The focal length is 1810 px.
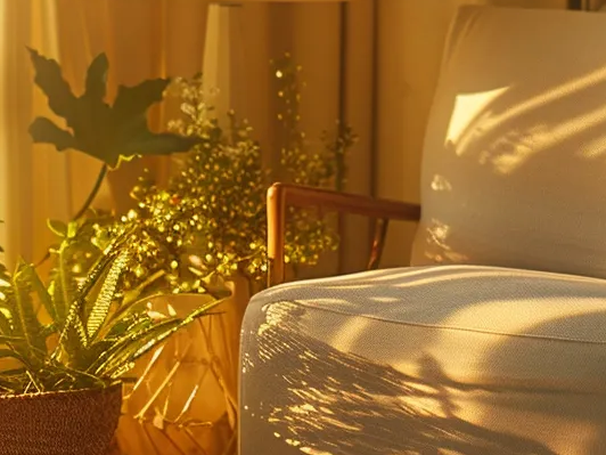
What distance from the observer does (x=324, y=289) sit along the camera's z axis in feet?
9.05

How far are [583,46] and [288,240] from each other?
0.59m

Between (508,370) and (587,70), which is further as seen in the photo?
(587,70)

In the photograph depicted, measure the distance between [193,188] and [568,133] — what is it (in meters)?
0.63

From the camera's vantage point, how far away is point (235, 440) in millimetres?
3274

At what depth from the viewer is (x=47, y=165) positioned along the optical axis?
3305mm

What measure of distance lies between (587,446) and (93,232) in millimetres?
937

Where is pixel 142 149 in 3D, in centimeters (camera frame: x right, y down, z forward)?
(-26, -13, 293)

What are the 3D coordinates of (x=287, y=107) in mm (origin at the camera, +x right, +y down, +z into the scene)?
(-30, -229, 3484)

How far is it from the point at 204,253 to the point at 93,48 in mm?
479

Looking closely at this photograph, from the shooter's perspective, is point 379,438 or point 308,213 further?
point 308,213

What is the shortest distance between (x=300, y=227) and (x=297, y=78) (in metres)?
0.48

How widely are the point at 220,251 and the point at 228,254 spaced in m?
0.02

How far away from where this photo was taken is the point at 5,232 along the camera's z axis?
3230mm

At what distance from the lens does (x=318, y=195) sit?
9.79 ft

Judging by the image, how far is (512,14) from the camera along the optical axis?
10.4ft

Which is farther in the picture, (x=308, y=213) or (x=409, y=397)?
(x=308, y=213)

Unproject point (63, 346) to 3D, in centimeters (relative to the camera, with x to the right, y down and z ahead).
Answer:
(-37, 18, 278)

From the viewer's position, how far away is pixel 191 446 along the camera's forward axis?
3247 millimetres

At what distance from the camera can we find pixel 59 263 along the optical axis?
287 centimetres

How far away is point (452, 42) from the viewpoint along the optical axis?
323cm
